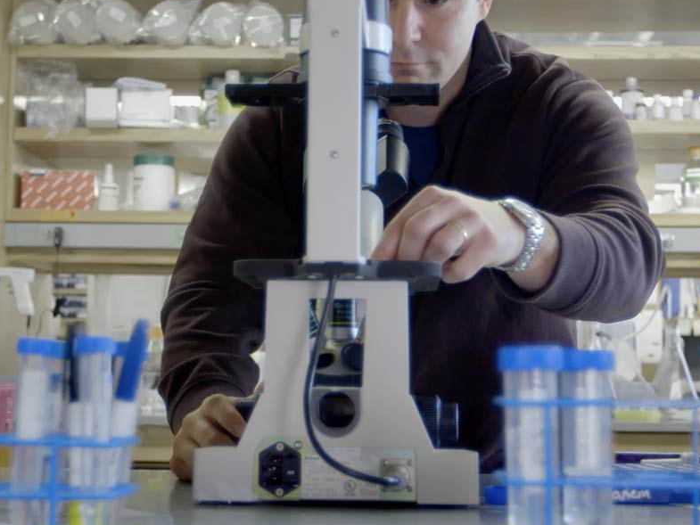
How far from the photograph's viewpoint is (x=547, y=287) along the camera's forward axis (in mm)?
1071

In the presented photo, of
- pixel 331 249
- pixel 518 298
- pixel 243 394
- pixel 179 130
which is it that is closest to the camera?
pixel 331 249

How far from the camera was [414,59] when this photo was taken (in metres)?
1.32

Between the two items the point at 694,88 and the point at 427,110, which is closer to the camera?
the point at 427,110

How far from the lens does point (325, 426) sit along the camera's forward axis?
3.04ft

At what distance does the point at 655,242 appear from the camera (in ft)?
4.08

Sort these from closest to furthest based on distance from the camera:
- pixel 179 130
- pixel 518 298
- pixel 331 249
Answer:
pixel 331 249, pixel 518 298, pixel 179 130

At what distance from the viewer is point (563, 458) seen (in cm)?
71

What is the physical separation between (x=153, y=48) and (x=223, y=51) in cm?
21

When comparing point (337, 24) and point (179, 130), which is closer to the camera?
point (337, 24)

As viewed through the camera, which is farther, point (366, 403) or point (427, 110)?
point (427, 110)

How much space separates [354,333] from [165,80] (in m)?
2.45

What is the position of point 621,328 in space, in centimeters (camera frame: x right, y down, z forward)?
(73, 18, 282)

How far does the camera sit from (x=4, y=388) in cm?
91

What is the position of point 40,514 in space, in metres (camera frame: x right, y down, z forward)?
(-0.21, 0.17, 0.70)

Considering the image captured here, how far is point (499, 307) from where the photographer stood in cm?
145

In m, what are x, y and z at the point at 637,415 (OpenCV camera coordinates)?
(0.70, 0.37, 2.56)

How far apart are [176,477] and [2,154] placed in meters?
2.03

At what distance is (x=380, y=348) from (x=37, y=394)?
13.0 inches

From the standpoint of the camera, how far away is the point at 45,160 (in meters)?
3.29

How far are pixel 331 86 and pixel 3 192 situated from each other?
2.36 meters

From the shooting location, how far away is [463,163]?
1509 mm

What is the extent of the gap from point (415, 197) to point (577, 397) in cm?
27
